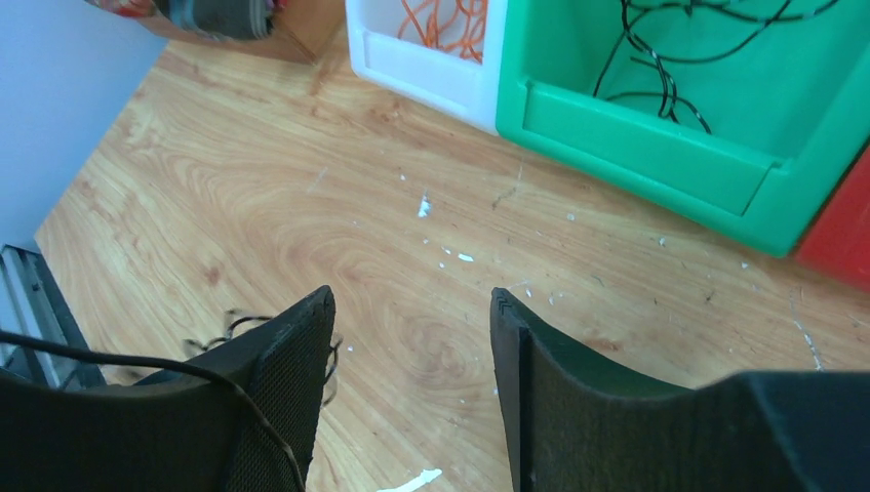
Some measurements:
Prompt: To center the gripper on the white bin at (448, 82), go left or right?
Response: Confirmed: right.

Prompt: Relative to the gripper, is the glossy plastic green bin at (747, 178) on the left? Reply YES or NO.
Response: NO

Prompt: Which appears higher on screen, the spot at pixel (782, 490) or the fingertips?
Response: In the image, the fingertips appear higher than the spot at pixel (782, 490).

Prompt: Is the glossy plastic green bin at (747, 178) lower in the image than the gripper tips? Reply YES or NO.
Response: NO.

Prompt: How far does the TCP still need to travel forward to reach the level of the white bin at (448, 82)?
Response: It's 12.0 cm.

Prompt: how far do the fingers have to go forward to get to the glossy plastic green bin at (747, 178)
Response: Approximately 2.2 cm.

